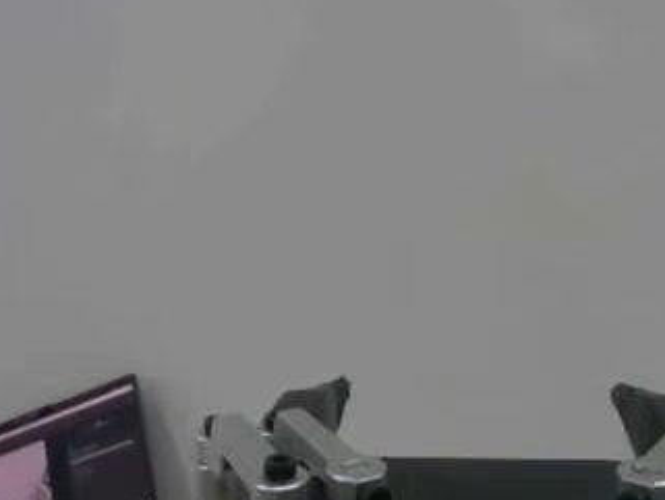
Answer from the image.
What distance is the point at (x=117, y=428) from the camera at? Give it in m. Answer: 0.873 m
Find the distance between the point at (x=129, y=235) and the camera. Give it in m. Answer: 0.882 m
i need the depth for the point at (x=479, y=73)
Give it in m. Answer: 0.681 m
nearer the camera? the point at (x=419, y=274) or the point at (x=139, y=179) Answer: the point at (x=419, y=274)
